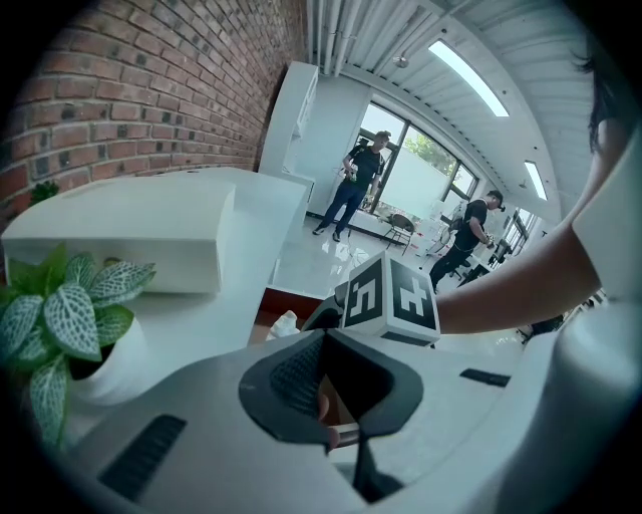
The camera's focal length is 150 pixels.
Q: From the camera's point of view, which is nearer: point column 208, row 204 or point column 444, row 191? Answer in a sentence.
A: In the comparison between point column 208, row 204 and point column 444, row 191, the closer to the camera is point column 208, row 204.
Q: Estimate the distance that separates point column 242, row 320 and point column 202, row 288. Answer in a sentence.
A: Measured in 3D, the distance from point column 242, row 320 to point column 202, row 288 is 0.04 metres.
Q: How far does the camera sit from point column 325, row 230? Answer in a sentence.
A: The distance from the camera to point column 325, row 230 is 2.65 metres.
